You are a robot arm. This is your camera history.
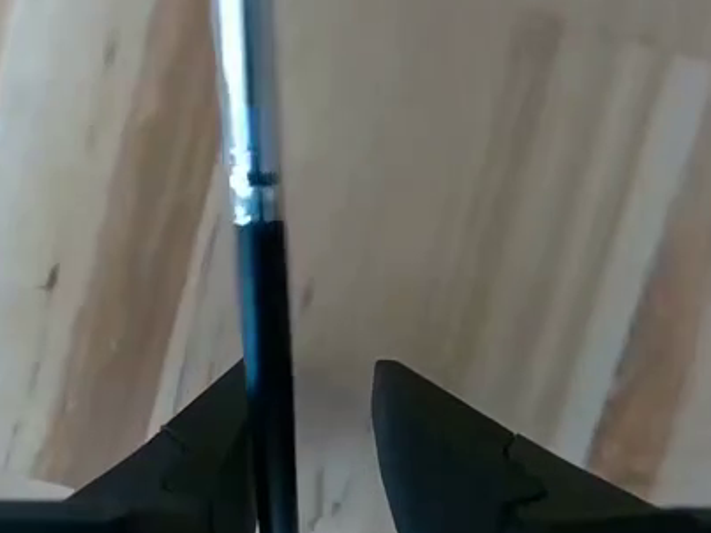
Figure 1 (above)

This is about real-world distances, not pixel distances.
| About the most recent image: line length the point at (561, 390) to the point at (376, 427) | 42 mm |
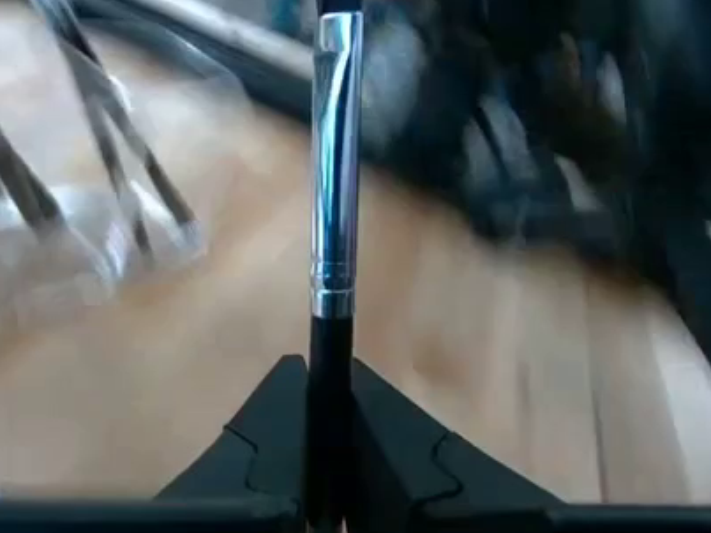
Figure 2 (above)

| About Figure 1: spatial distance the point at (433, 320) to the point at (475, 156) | 33 mm |
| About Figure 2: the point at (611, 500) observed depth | 249 mm |
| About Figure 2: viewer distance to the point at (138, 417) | 192 mm |
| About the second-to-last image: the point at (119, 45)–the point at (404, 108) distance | 55 mm |
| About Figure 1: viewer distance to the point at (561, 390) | 121 mm |
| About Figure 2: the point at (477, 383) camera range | 278 mm |
